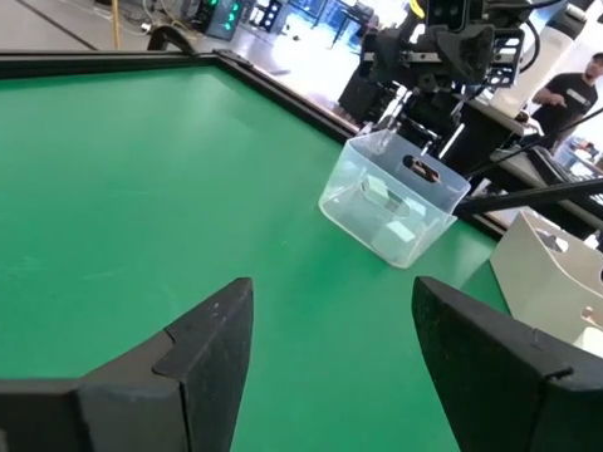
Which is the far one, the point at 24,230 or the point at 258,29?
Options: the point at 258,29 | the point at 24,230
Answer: the point at 258,29
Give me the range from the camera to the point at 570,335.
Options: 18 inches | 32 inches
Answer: 18 inches
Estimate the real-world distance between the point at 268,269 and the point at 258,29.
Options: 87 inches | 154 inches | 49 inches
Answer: 154 inches
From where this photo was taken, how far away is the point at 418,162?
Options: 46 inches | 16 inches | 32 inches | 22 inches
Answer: 22 inches
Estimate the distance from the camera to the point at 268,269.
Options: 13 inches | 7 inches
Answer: 13 inches
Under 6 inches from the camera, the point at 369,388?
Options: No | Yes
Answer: No
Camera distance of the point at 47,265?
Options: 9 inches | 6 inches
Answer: 9 inches
